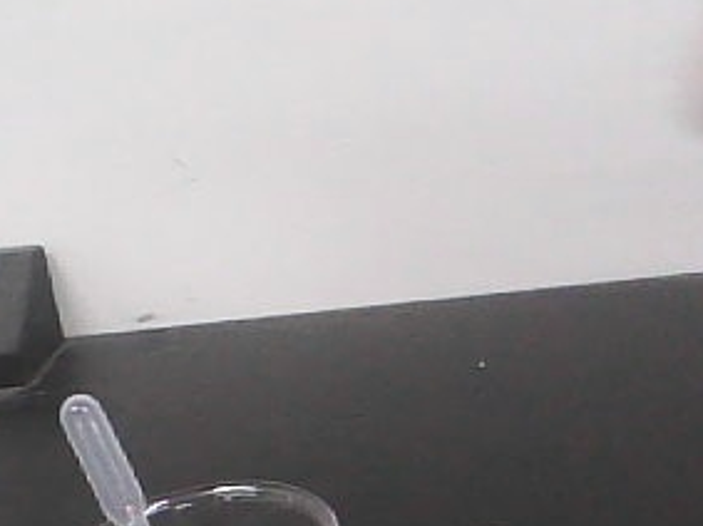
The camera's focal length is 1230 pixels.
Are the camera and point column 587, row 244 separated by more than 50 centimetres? Yes
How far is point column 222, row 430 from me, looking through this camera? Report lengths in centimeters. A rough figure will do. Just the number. 66
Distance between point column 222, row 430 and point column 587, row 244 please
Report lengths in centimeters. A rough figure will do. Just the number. 30
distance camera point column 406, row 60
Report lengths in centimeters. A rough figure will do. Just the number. 80
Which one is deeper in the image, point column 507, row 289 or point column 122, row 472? point column 507, row 289
